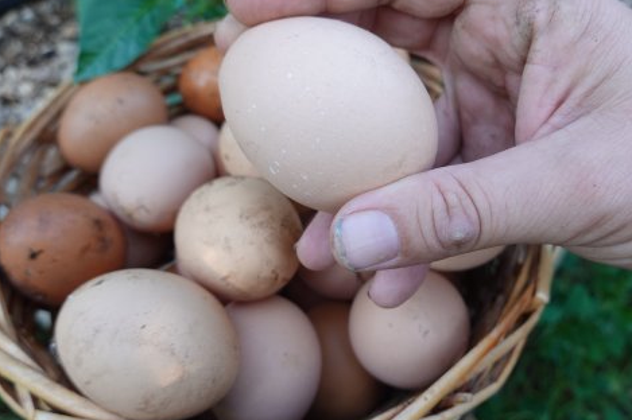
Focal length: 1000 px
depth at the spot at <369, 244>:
29.0 centimetres
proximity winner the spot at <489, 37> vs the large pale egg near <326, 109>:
the large pale egg near <326, 109>
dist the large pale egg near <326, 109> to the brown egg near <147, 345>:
9.8 centimetres
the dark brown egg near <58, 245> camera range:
36.7 centimetres
